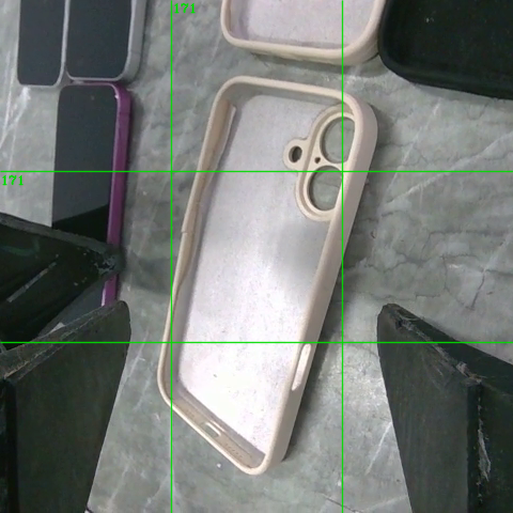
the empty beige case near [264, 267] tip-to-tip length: 15.3 centimetres
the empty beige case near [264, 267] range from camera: 18.9 centimetres
